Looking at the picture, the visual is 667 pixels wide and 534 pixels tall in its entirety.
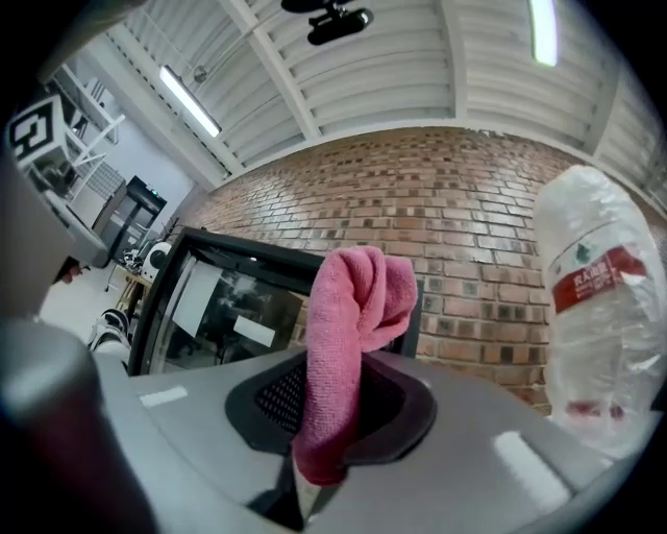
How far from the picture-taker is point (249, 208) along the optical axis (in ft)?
3.755

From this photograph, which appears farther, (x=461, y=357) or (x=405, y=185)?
(x=405, y=185)

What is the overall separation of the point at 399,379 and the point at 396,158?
1.046m

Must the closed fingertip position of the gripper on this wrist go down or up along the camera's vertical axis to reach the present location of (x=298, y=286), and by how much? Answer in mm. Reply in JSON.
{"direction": "up", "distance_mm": 34}

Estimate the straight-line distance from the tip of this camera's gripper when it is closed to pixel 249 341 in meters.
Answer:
0.113

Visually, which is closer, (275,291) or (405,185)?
(275,291)

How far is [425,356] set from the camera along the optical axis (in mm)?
352

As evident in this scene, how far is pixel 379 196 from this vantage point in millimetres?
669

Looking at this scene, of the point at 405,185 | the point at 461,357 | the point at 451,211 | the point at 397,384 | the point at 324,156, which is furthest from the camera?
the point at 324,156

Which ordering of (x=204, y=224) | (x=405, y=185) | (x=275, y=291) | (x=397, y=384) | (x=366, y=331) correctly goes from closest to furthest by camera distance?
(x=397, y=384), (x=366, y=331), (x=275, y=291), (x=405, y=185), (x=204, y=224)

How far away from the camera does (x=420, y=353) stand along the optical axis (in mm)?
360

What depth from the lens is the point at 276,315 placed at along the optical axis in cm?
16.7

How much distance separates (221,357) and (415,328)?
224mm

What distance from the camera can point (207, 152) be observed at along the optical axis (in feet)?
6.235

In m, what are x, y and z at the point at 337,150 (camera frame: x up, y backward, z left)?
(0.932, -1.079, -0.017)

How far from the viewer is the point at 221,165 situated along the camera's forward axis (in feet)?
7.117

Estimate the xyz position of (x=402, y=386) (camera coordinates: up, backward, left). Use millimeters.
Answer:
(-52, -56, -30)

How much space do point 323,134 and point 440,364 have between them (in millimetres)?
2218

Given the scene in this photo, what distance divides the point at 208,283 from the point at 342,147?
1350mm

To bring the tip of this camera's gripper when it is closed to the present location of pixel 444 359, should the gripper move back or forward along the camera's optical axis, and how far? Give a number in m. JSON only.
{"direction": "forward", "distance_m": 0.223}

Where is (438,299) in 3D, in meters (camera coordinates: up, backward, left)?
(-0.092, -0.403, -0.298)

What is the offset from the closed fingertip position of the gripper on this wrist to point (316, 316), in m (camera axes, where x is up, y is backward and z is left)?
(0.025, 0.019, 0.004)

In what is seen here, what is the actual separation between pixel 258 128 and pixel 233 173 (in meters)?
0.956

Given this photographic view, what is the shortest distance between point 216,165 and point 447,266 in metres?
3.481

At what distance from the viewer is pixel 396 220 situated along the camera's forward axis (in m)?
0.578

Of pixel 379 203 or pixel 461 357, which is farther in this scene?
pixel 379 203

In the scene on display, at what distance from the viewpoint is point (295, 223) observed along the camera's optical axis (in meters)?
0.795
